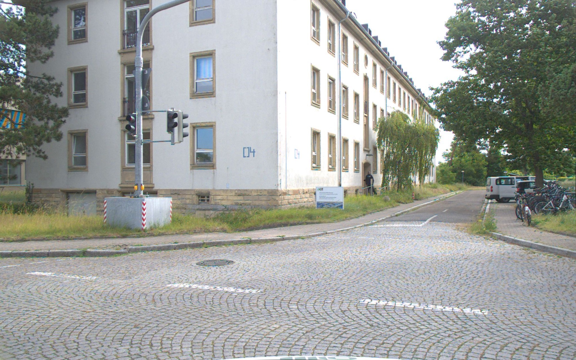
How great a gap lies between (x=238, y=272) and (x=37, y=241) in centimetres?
743

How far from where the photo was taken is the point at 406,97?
56.5 m

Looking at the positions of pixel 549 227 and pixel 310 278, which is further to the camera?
pixel 549 227

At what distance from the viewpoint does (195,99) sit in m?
24.8

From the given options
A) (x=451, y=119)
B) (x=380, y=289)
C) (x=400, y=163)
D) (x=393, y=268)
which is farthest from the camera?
(x=400, y=163)

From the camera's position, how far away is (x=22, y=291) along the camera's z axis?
7.13 m

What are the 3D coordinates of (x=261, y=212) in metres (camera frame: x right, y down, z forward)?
(-1.38, 1.51, 21.68)

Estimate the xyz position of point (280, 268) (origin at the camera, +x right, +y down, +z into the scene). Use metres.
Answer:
(-0.22, 1.58, 8.78)

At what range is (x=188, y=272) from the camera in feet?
28.3

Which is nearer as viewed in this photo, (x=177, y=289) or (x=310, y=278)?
(x=177, y=289)

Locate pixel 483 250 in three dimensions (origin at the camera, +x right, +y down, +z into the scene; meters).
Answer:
(4.33, 1.59, 10.97)

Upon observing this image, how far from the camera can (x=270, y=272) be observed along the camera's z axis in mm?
8356

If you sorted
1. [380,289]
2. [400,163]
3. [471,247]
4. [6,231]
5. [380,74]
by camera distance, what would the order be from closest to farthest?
[380,289] → [471,247] → [6,231] → [400,163] → [380,74]

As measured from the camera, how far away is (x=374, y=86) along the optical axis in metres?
41.3

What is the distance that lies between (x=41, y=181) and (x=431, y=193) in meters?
34.3

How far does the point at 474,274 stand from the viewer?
8070mm

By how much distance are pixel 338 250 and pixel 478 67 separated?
18854 millimetres

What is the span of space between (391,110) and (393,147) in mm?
9651

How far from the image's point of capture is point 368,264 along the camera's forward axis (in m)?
9.02

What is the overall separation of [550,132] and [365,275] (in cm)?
2309

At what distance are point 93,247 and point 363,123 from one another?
28.1 meters

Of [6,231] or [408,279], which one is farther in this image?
[6,231]

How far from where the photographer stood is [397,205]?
29.9 meters
